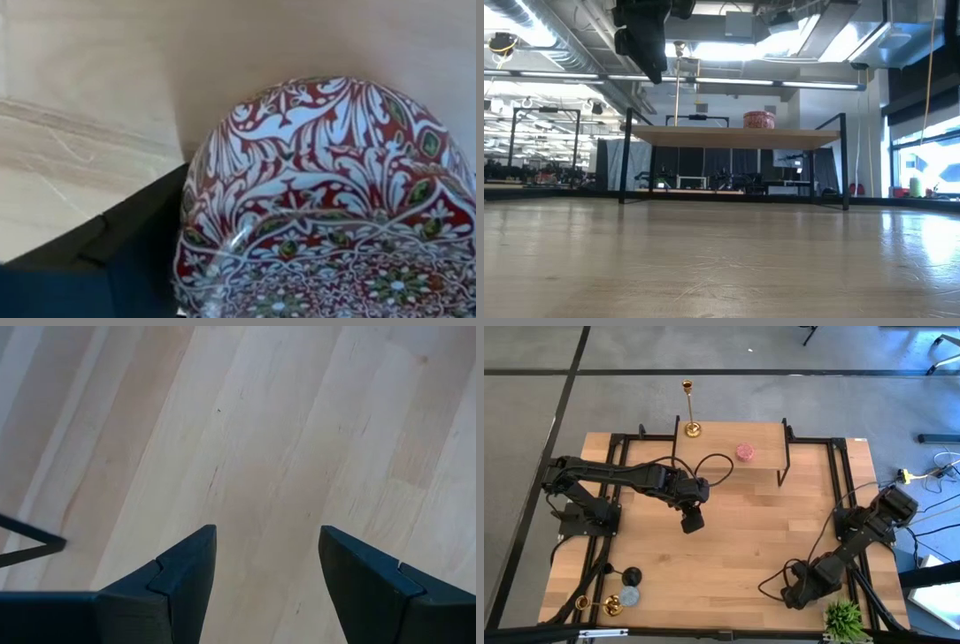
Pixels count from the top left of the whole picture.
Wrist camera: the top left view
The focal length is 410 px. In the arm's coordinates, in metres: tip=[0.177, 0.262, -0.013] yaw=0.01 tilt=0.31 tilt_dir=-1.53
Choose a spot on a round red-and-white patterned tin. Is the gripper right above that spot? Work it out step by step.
Round red-and-white patterned tin: at (336, 204)
Where the gripper would land: (324, 182)
Error right in the picture ≈ -0.003 m
Error up in the picture ≈ 0.030 m (measured in the arm's xy plane; from this camera angle, the point appears below the landing spot)
Picture right, in the arm's axes = (cos(yaw), sin(yaw)) = (cos(0.01), sin(0.01)) = (1.000, 0.010)
Picture up, in the arm's axes = (-sin(yaw), cos(yaw)) = (-0.010, 1.000)
Move = error right · picture right + error up · picture up = -0.003 · (1.000, 0.010) + 0.030 · (-0.010, 1.000) = (-0.003, 0.030) m
New position = tip + move = (0.177, 0.262) + (-0.003, 0.030) = (0.174, 0.292) m
Distance to move = √((-0.003)² + 0.030²) = 0.030 m
Lined up (within 0.02 m)? 0.030 ≥ 0.02, so no
